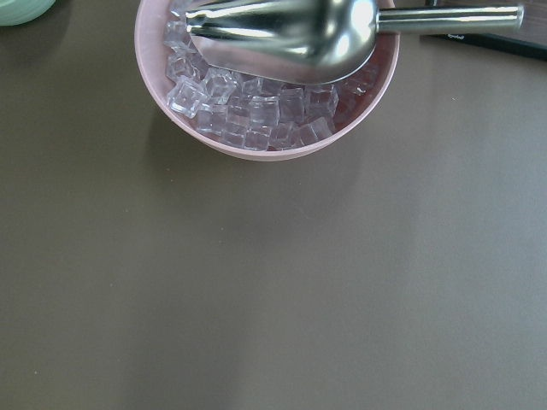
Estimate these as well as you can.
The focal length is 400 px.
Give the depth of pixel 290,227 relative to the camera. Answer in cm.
36 cm

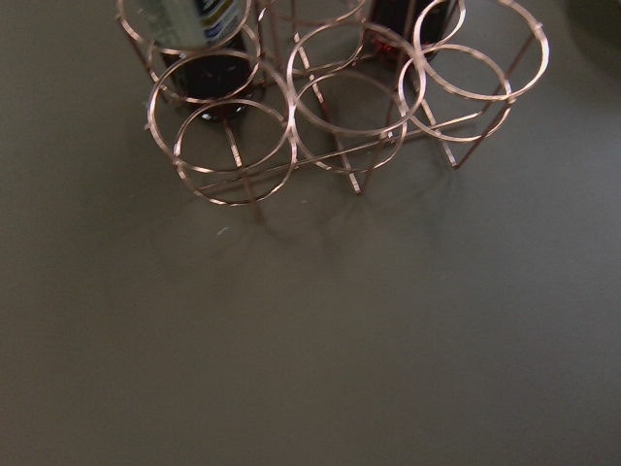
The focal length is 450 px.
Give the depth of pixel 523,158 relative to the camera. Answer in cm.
44 cm

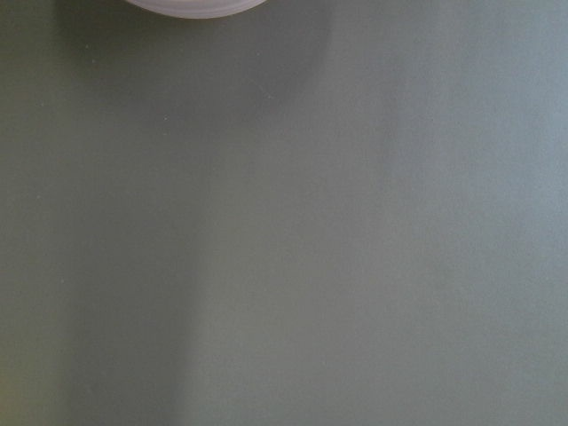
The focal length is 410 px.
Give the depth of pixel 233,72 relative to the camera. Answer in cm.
31 cm

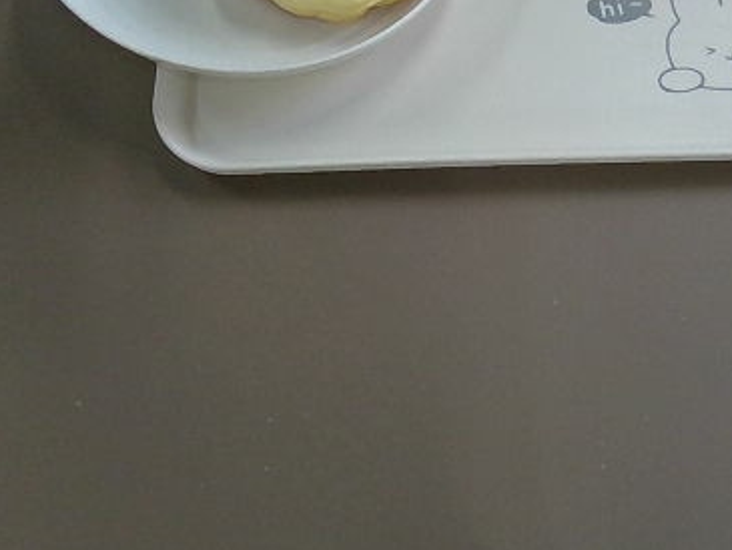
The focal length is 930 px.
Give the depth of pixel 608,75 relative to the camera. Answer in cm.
39 cm

